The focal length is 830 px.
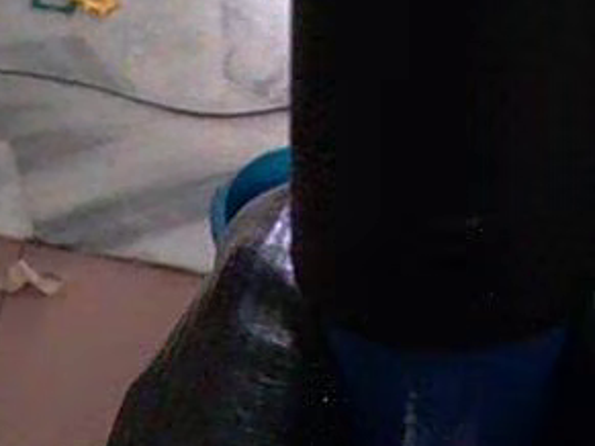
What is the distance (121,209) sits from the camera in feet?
3.645

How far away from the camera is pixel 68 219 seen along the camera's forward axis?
3.534 ft

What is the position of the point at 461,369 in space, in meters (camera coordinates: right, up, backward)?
(0.012, -0.011, -0.062)

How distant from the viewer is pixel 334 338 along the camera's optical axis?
2.57 inches

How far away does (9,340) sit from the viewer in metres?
0.933

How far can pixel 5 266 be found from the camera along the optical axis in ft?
3.279

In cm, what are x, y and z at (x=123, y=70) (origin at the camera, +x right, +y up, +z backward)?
(-27.4, 24.1, -132.0)

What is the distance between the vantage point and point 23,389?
897 millimetres

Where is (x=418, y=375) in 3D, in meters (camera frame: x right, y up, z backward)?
(0.009, -0.011, -0.063)

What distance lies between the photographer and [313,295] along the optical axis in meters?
0.066

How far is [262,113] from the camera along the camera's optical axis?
1.328 meters

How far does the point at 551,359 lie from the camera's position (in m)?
0.064
